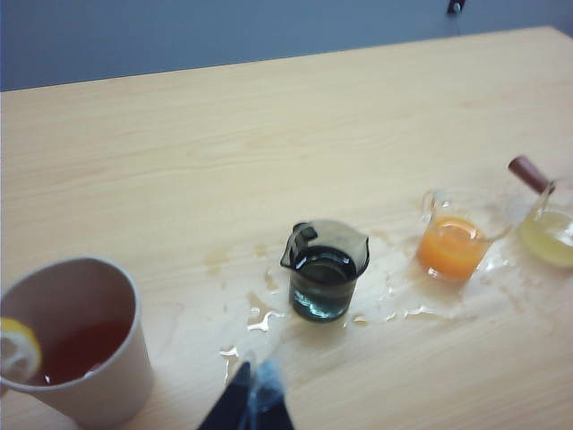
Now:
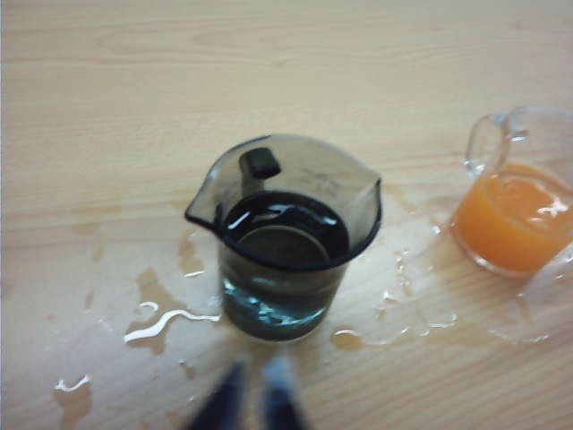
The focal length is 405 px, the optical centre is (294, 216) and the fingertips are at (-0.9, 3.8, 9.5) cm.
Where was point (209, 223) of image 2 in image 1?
[289, 266]
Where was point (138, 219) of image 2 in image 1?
[239, 264]
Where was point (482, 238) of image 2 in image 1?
[432, 261]
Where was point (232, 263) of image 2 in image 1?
[303, 284]
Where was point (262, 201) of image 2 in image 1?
[310, 252]
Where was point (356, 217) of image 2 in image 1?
[358, 257]
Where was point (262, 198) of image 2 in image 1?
[310, 251]
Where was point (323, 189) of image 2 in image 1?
[340, 244]
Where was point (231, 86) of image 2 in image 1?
[275, 176]
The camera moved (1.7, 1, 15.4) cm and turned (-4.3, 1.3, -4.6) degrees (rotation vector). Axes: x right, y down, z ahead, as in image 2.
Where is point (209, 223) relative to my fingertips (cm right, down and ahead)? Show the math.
Match in image 1: (289, 266)
Lens distortion: small
With the camera's turn undone = (289, 266) rotated by (4.3, -1.3, 4.6) degrees = (277, 234)
Shift in x = 277 - 209 = 68 px
Pixels from centre = 277 - 294 = -17 px
Depth = (focal length * move right - pixels from centre * move ahead) / shift = (405 * 1.7 - (-17) * 15.4) / 68 = (688.5 - (-261.8)) / 68 = 950.3 / 68 = 14.0 cm
Right of the camera = (x - centre x) * depth / focal length = (209 - 294) * 14.0 / 405 = -2.9 cm
Down from the camera = (y - centre y) * depth / focal length = (223 - 216) * 14.0 / 405 = 0.2 cm
From the fingertips = (right, down, depth) - fingertips = (-2.9, 0.2, 14.0) - (-0.9, 3.8, 9.5) = (-2.0, -3.6, 4.5) cm
Between the fingers? no
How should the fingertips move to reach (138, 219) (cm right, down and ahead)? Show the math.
Match in image 1: (239, 264)
Lens distortion: small
With the camera's turn undone = (239, 264) rotated by (4.3, -1.3, 4.6) degrees = (228, 229)
Shift in x = 228 - 138 = 90 px
Pixels from centre = 228 - 294 = -66 px
Depth = (focal length * move right - pixels from centre * move ahead) / shift = (405 * 1.7 - (-66) * 15.4) / 90 = (688.5 - (-1016.4)) / 90 = 1704.9 / 90 = 18.9 cm
Right of the camera = (x - centre x) * depth / focal length = (138 - 294) * 18.9 / 405 = -7.3 cm
Down from the camera = (y - centre y) * depth / focal length = (219 - 216) * 18.9 / 405 = 0.1 cm
From the fingertips = (right, down, depth) - fingertips = (-7.3, 0.1, 18.9) - (-0.9, 3.8, 9.5) = (-6.4, -3.7, 9.4) cm
Between the fingers? no
